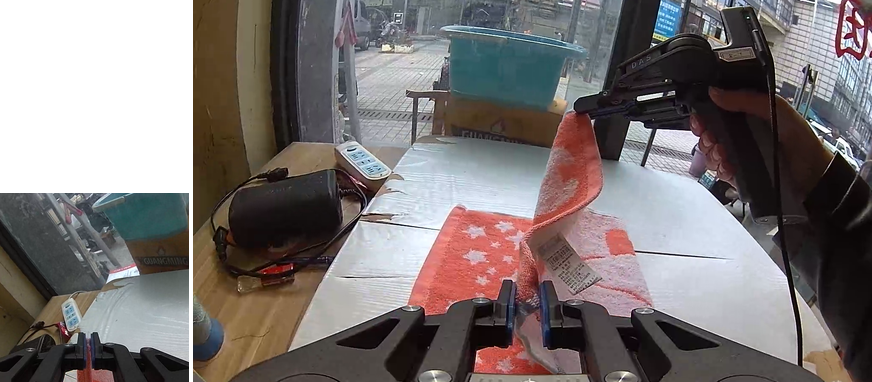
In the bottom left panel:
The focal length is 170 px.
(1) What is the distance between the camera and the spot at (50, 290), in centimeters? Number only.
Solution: 78.9
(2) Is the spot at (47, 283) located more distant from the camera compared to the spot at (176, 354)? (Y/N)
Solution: Y
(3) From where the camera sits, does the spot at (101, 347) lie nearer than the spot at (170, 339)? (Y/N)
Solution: Y
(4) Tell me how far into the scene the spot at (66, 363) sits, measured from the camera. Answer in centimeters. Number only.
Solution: 8.8
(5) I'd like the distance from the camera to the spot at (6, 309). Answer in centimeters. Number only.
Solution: 74.4
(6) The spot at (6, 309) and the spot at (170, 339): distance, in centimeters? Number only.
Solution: 71.9
